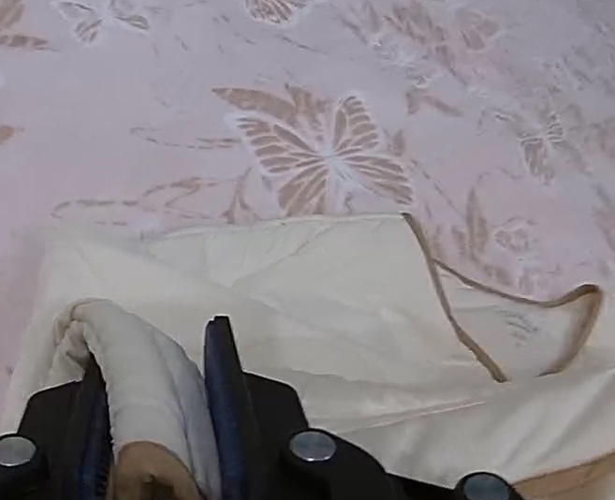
the point at (290,485) depth from viewpoint ... 7.9 cm.
the point at (177,54) distance from lens ... 35.6 cm.
distance camera to the point at (24,142) ... 26.6 cm.
the point at (86,415) observed depth ... 8.8 cm.
the point at (245,146) z-depth ... 34.3 cm.
closer to camera (the point at (490,212) vs the point at (136,197)) ... The point at (136,197).
